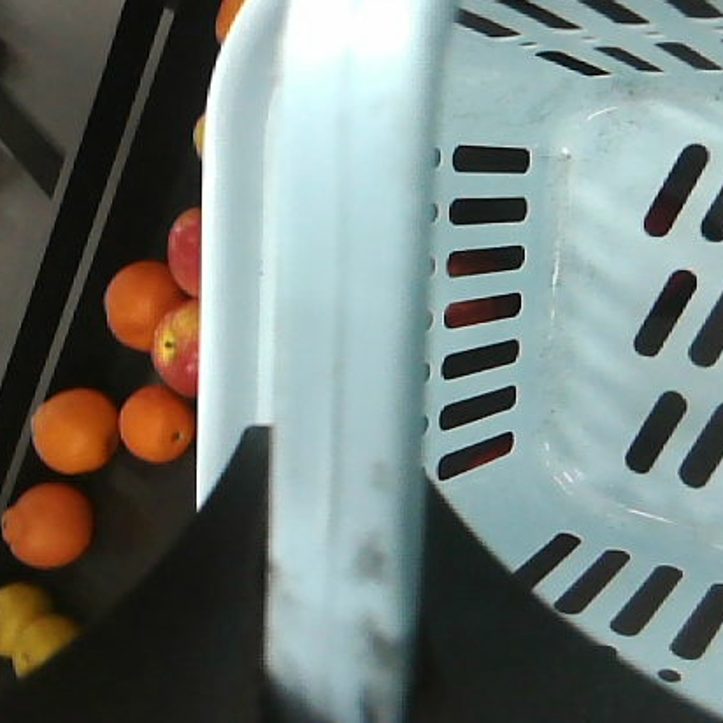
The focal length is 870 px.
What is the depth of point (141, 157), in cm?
92.3
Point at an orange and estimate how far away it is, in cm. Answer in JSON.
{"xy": [155, 416], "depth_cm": 84.3}
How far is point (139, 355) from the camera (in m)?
0.953
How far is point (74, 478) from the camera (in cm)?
101.6
